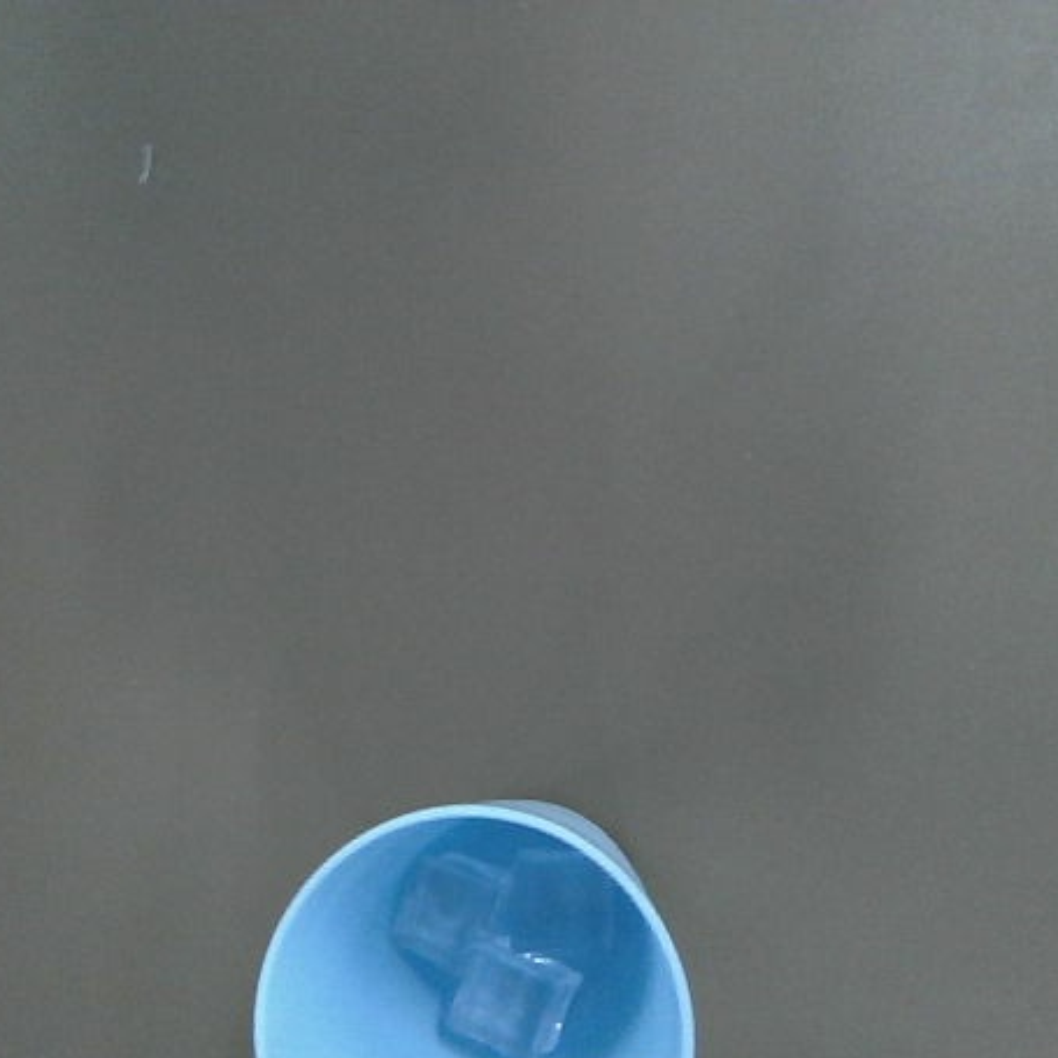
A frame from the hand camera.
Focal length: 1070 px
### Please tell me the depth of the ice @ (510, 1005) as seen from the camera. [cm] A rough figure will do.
26 cm

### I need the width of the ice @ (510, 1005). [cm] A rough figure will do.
3 cm

